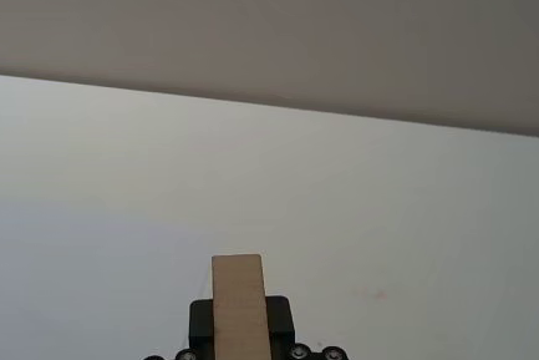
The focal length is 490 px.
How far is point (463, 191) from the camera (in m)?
0.342
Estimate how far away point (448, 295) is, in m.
0.270
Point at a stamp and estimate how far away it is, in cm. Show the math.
Pixel: (240, 313)
Endpoints: (214, 334), (269, 331)
Span in the image = √((269 - 214)² + (334 - 331)²) = 55 px
Physical span ≈ 1.7 cm
Depth = focal length · physical span / span in the image = 490 · 1.7 / 55 = 15.1 cm
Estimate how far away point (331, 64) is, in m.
0.389
